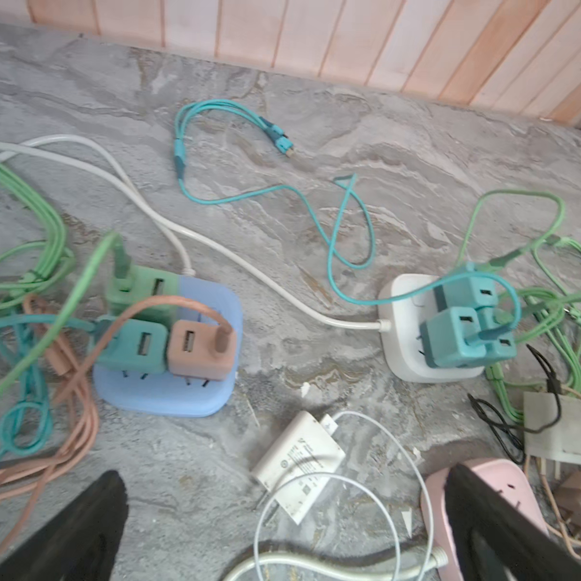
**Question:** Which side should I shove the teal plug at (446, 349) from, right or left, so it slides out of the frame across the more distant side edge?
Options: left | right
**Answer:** right

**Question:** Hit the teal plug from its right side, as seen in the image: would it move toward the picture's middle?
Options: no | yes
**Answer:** yes

